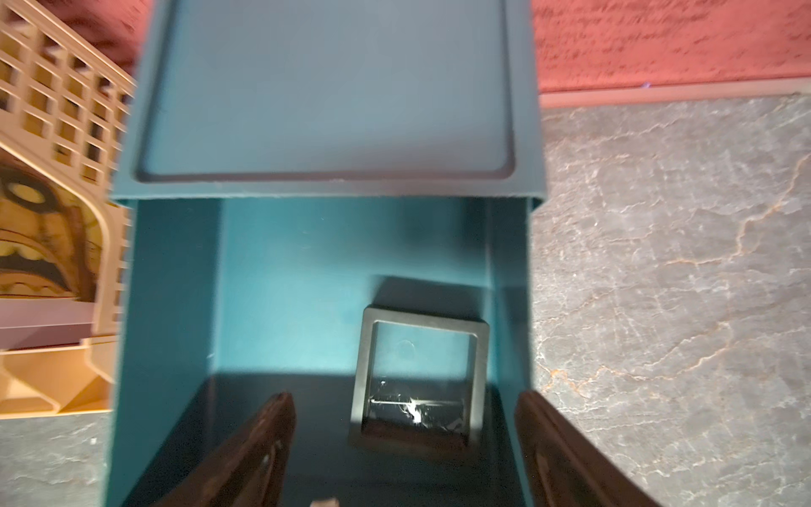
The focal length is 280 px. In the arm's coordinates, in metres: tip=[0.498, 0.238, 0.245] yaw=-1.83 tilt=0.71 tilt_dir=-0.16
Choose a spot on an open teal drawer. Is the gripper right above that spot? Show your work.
Open teal drawer: at (167, 307)
Going straight down, the gripper lands at: (412, 371)
Gap right in the image ≈ -0.127 m
Gap up in the image ≈ 0.034 m
Image right, in the arm's axes = (cos(yaw), sin(yaw)) = (cos(-1.83), sin(-1.83)) = (-0.256, -0.967)
Image up, in the arm's axes = (-sin(yaw), cos(yaw)) = (0.967, -0.256)
Move = gap right × image right + gap up × image up = -0.127 × (-0.256, -0.967) + 0.034 × (0.967, -0.256) = (0.065, 0.114) m
Goal = tip + move = (0.498, 0.238) + (0.065, 0.114) = (0.563, 0.352) m
Length of the move = √(0.065² + 0.114²) = 0.131 m
Lined up (within 0.02 m)? 0.131 ≥ 0.02, so no
